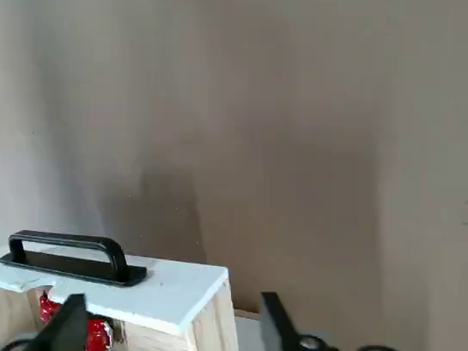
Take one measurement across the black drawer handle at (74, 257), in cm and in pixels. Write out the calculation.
Real size ≈ 3.9 cm
Opposite edges: (71, 277), (78, 235)
Apparent size = √((78 − 71)² + (277 − 235)²) = 43 px
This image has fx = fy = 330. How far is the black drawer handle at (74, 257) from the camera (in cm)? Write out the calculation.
Depth = focal length × real size / apparent size = 330 × 3.9 / 43 = 29.9 cm
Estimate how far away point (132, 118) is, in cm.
42.2
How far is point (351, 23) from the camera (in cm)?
27.4
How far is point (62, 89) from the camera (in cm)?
47.1
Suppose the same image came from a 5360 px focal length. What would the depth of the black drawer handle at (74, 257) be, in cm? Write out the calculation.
Depth = focal length × real size / apparent size = 5360 × 3.9 / 43 = 486.1 cm
